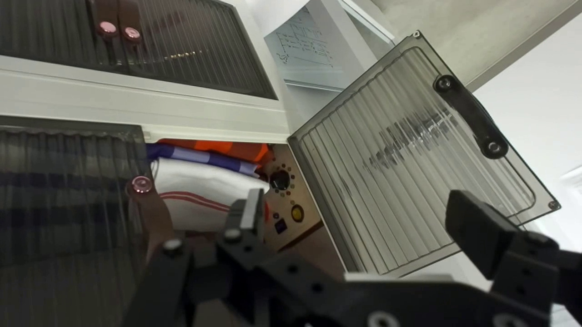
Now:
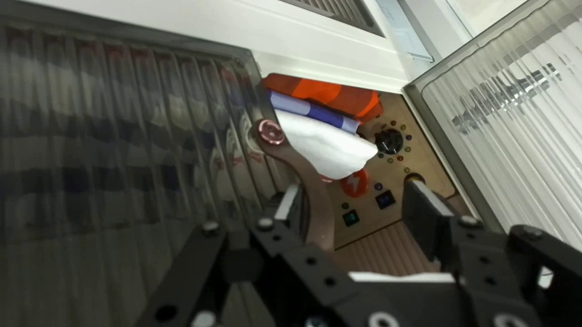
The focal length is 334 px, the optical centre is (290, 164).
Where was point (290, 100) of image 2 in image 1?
[192, 152]
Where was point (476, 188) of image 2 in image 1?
[332, 216]
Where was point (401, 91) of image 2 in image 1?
[286, 141]
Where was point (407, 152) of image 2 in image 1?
[292, 188]
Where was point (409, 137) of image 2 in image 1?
[293, 176]
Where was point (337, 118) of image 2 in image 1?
[235, 163]
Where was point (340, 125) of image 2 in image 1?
[237, 169]
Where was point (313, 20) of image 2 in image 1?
[205, 93]
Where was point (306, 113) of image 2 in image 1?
[206, 161]
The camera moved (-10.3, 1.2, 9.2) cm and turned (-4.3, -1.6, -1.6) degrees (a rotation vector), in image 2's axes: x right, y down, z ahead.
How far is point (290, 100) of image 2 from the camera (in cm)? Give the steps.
Match in image 1: (192, 152)
Lens distortion: small
Corrected for the turn = (192, 152) rotated by (4.3, 1.6, 1.6) degrees = (202, 124)
Shift in x = 202 - 290 = -88 px
Pixels from centre = 202 - 290 = -88 px
Depth = (focal length * move right - pixels from centre * move ahead) / shift = (334 * (-10.3) - (-88) * 9.2) / (-88) = (-3440.2 - (-809.6)) / (-88) = -2630.6 / (-88) = 29.9 cm
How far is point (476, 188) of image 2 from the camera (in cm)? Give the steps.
Match in image 1: (332, 216)
Lens distortion: small
Corrected for the turn = (332, 216) rotated by (4.3, 1.6, 1.6) degrees = (340, 192)
Shift in x = 340 - 476 = -136 px
Pixels from centre = 340 - 290 = 50 px
Depth = (focal length * move right - pixels from centre * move ahead) / shift = (334 * (-10.3) - 50 * 9.2) / (-136) = (-3440.2 - 460) / (-136) = -3900.2 / (-136) = 28.7 cm
